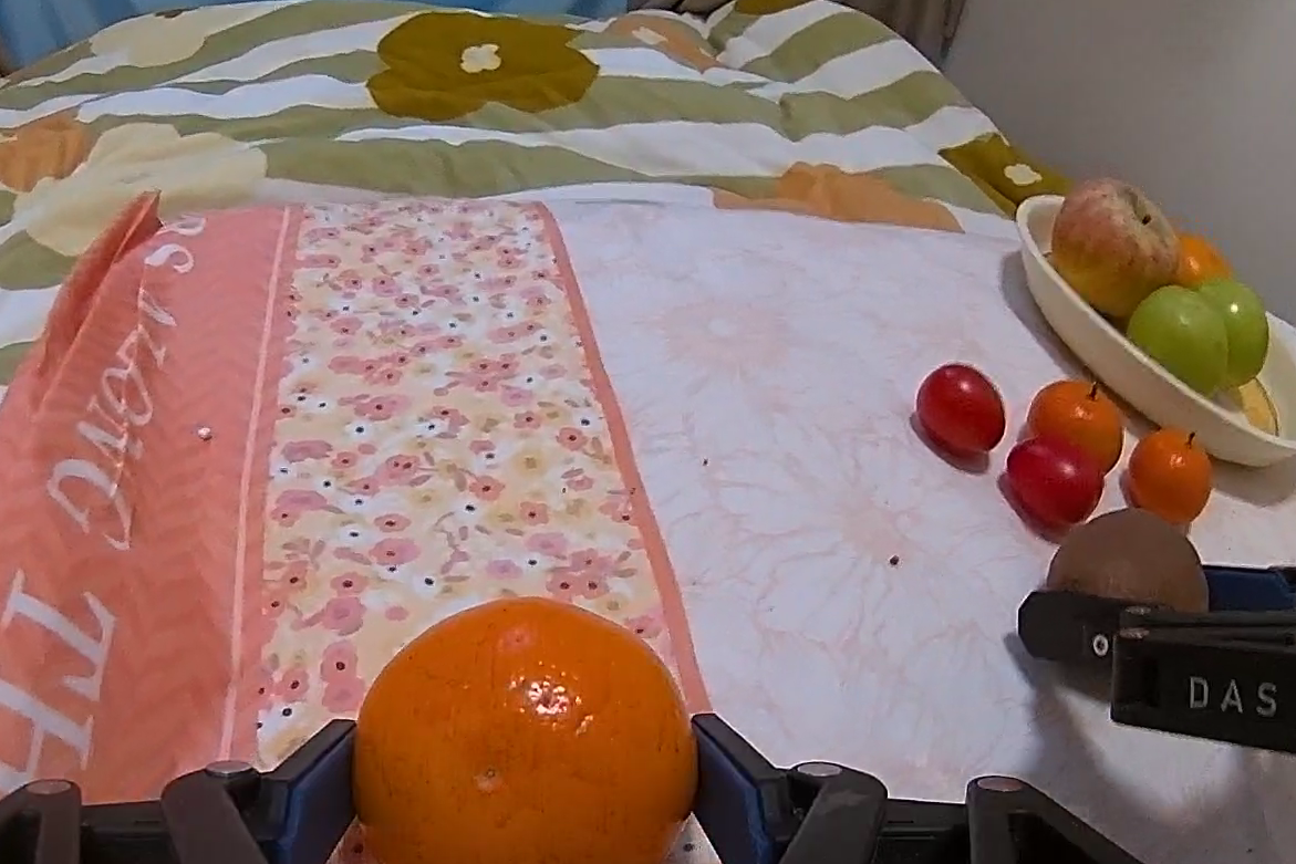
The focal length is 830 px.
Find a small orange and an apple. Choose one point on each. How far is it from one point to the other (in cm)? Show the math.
Small orange: pixel (525, 740), depth ≈ 12.3 cm
Apple: pixel (1115, 247), depth ≈ 29.1 cm
Offset in the image plane ≈ 31.9 cm
Depth offset = 29.1 - 12.3 = 16.8 cm
Distance = √(offset in the image plane² + depth offset²) = √(31.9² + 16.8²) = 36.1 cm
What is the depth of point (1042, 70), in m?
1.021
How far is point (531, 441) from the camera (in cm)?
24.8
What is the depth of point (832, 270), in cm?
33.0
